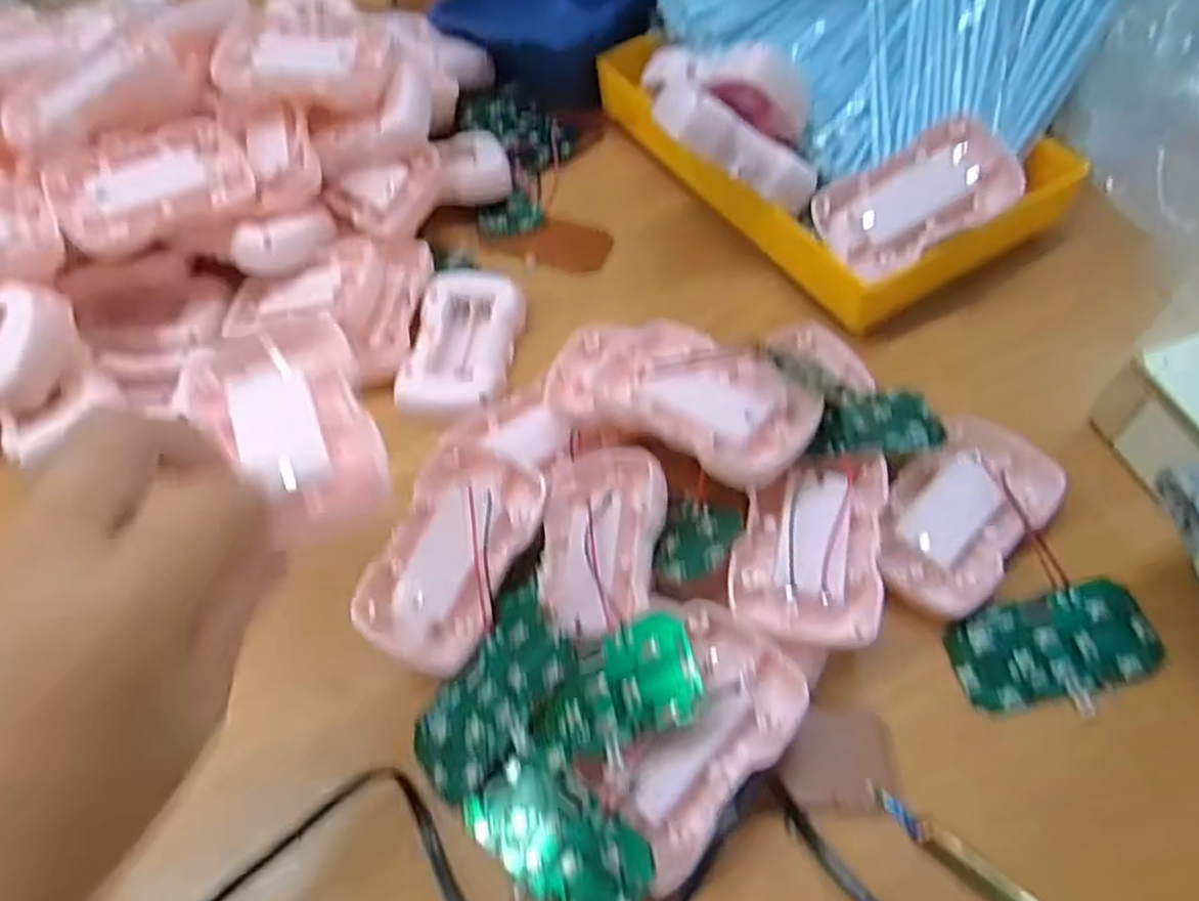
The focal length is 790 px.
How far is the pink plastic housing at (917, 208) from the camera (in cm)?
37.6
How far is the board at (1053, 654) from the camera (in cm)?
30.2
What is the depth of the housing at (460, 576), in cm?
32.4
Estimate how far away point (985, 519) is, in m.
0.32
